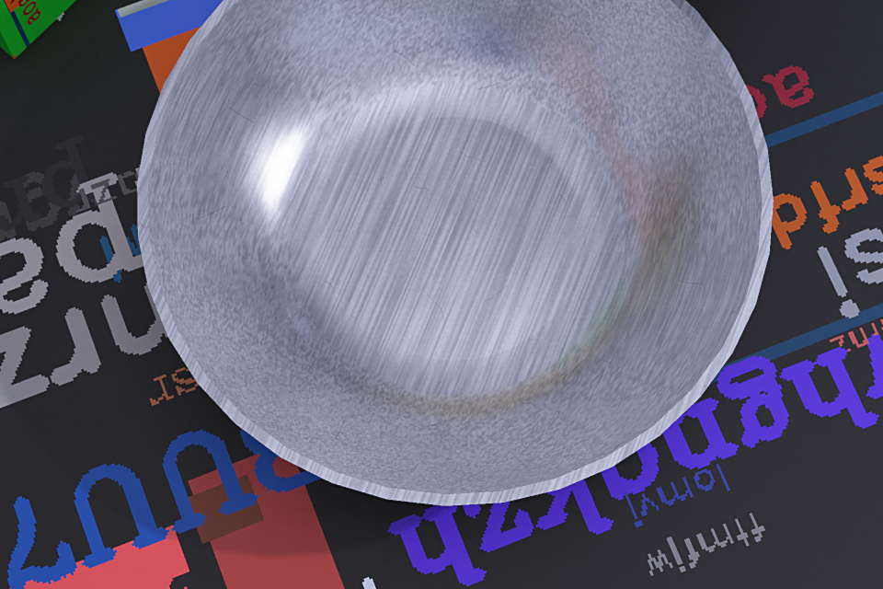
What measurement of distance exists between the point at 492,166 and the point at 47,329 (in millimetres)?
136

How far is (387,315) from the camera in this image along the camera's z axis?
0.57 metres

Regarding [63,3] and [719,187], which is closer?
[719,187]

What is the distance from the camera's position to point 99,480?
1.853 ft

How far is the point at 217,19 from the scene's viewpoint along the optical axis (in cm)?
56.2

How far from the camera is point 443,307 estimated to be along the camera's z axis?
0.57 metres

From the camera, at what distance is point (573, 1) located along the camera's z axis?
58.0 centimetres

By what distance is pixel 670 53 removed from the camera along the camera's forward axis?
570 mm

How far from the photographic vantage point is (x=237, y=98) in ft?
1.88

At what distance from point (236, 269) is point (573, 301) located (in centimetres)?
9.6

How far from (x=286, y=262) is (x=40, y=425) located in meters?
0.08

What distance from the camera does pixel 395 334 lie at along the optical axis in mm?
573

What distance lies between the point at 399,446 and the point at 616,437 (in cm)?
5.9

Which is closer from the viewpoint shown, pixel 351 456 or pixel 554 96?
pixel 351 456

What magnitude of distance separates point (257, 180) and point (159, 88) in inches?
1.86

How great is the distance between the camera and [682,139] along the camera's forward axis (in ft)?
1.88

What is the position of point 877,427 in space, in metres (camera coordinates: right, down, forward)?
(0.122, 0.037, 0.568)

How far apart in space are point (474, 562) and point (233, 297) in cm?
9.9

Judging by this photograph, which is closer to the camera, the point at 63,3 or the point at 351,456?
the point at 351,456

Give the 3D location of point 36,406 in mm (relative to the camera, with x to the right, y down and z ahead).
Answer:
(-114, 32, 571)

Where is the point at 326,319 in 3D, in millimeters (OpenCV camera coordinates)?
(-32, 7, 574)
